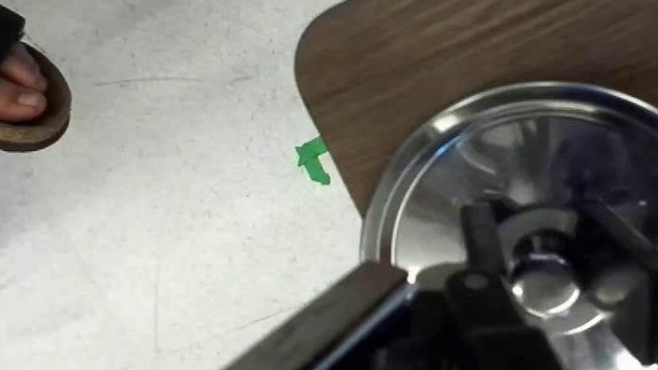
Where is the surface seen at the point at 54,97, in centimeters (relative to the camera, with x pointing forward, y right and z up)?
(53.1, -19.5, 6.4)

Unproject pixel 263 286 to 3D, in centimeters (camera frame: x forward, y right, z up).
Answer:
(104.3, -9.4, -15.1)

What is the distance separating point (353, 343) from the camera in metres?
0.107

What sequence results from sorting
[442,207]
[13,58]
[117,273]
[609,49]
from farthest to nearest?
[117,273] > [13,58] > [442,207] > [609,49]

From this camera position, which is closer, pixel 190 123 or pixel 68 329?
pixel 190 123

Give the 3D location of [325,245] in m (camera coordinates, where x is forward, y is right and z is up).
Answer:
(0.988, -0.003, -0.086)

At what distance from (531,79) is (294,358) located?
0.299 ft

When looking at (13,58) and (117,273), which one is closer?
(13,58)

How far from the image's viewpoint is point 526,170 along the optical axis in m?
0.160

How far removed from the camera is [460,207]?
0.529 feet

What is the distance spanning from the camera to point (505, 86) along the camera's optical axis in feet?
0.526

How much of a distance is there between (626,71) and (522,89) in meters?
0.024

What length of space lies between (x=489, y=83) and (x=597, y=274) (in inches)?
2.07

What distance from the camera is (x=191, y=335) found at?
43.96 inches

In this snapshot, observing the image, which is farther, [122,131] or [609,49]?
[122,131]

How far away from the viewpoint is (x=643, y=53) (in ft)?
0.485

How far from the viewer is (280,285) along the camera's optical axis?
3.389ft

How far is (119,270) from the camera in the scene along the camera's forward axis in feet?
3.665

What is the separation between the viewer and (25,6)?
1.011 metres

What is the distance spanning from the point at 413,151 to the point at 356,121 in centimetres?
1.8

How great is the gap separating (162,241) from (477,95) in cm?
96.1

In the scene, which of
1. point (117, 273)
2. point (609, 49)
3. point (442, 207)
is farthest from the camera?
point (117, 273)

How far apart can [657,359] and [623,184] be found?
43mm
